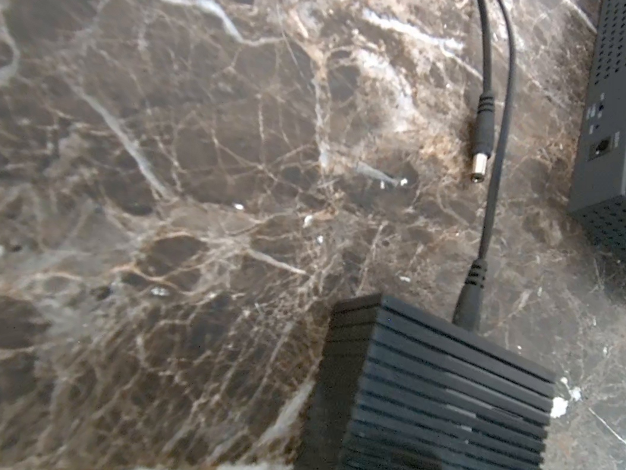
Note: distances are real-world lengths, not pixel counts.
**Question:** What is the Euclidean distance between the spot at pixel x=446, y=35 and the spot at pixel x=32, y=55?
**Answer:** 13.8 centimeters

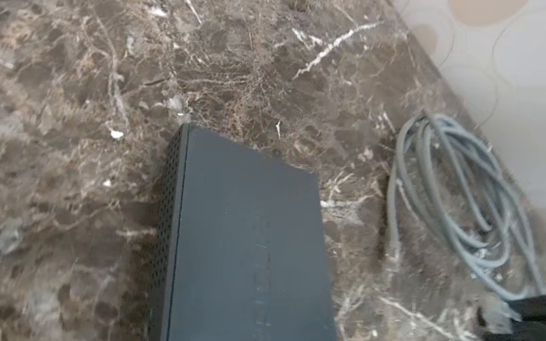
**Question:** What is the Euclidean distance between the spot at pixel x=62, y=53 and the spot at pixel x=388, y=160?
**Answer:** 30.6 centimeters

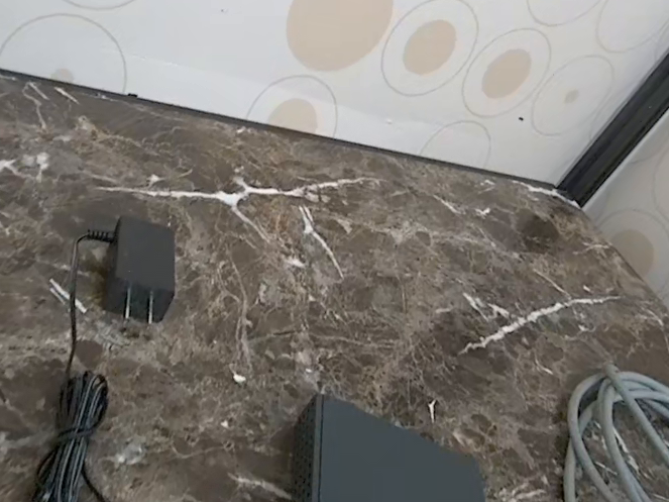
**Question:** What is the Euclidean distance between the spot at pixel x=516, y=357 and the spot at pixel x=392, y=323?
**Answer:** 11.3 centimeters

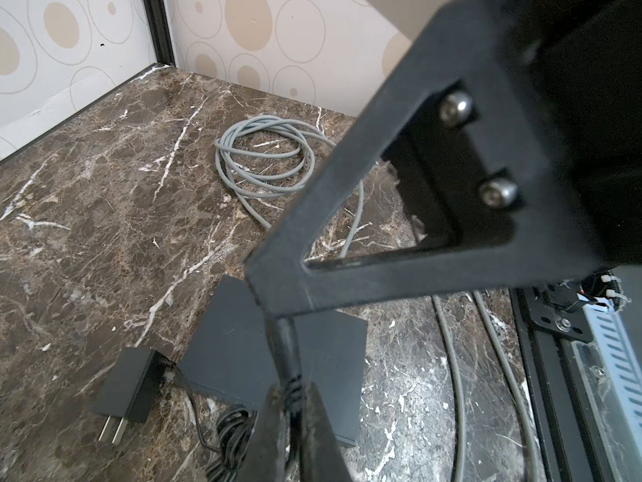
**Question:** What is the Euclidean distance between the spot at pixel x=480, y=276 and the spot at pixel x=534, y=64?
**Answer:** 4.7 centimeters

